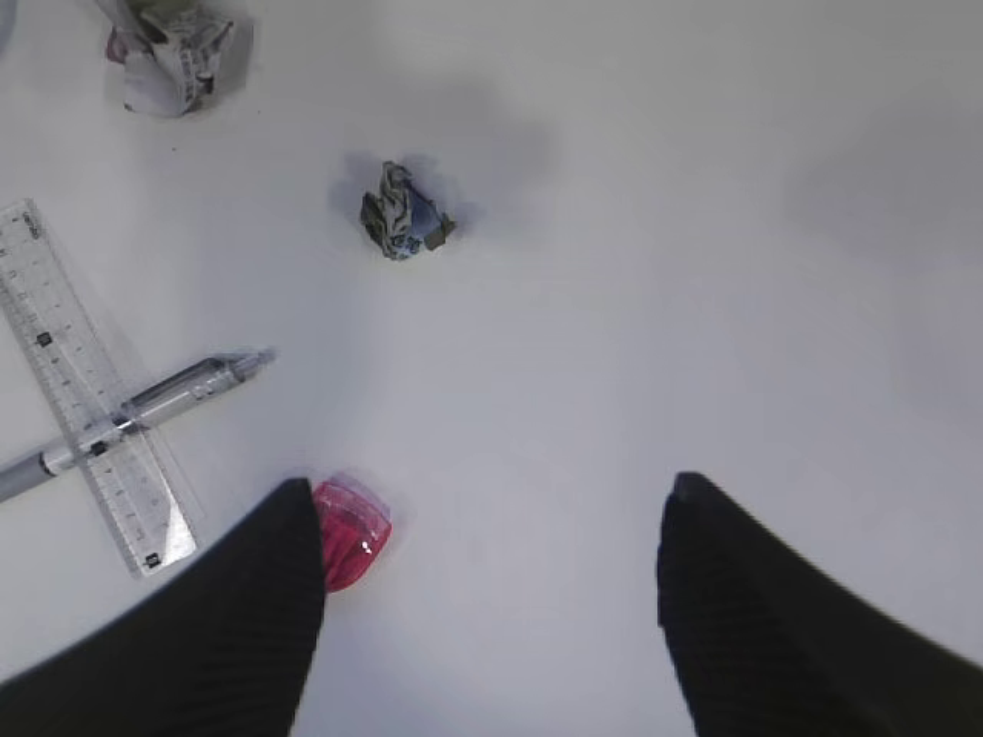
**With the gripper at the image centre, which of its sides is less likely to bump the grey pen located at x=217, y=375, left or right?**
Right

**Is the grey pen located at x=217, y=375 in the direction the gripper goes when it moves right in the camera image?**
No

